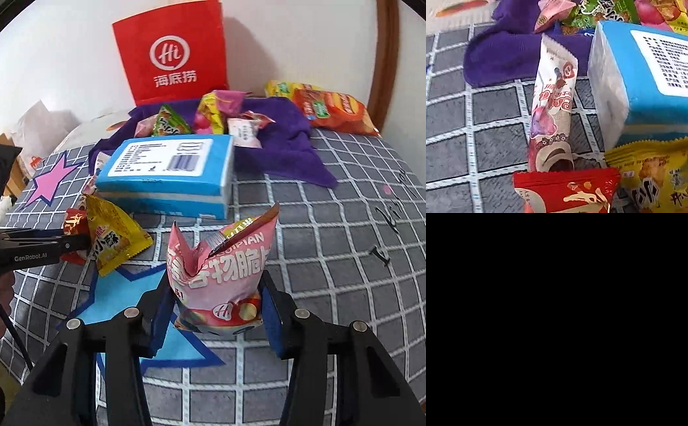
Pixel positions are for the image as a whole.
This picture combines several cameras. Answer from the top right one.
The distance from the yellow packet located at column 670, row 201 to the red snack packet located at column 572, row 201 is 0.049 meters.
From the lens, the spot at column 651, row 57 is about 0.135 meters away.
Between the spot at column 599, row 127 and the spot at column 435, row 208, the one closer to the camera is the spot at column 435, row 208.
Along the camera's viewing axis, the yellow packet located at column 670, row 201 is 0.093 meters out.
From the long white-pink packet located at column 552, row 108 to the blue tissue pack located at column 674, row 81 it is 0.075 meters.
